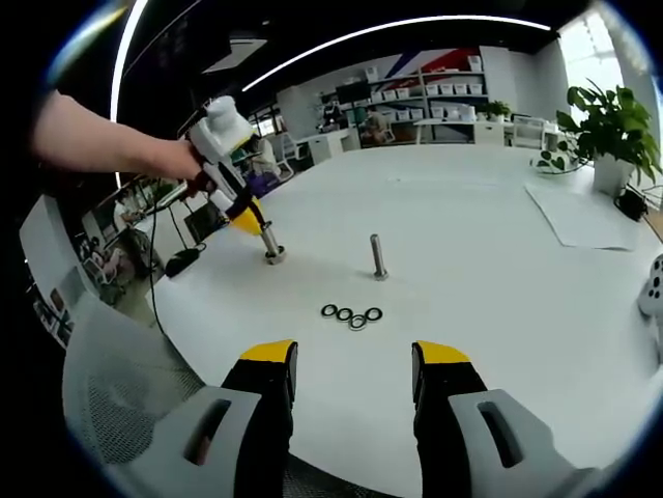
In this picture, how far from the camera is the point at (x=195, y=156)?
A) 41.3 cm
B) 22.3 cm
B

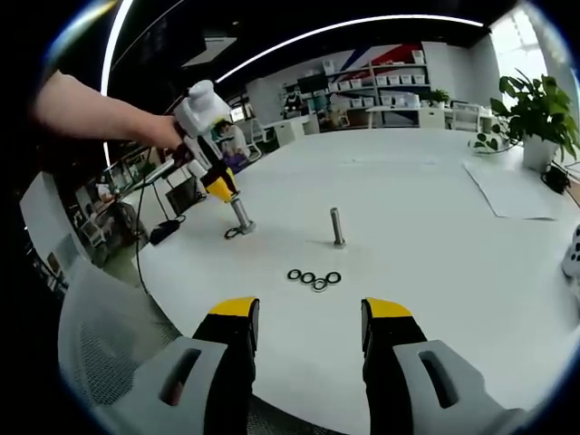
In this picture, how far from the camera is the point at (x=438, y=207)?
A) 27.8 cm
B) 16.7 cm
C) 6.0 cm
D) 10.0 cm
A

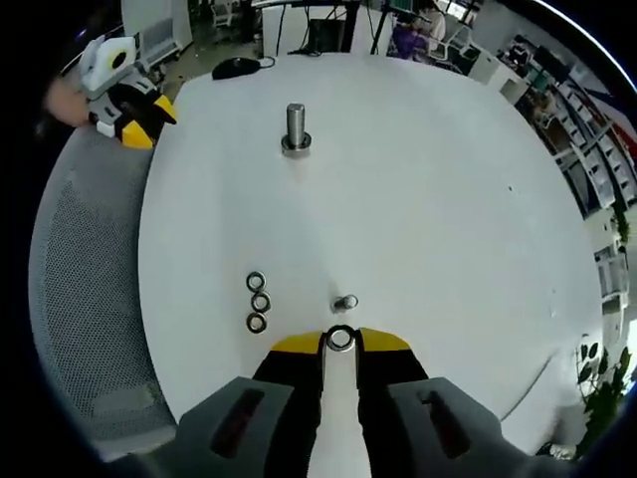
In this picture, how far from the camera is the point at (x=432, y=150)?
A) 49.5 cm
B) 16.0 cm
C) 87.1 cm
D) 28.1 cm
D

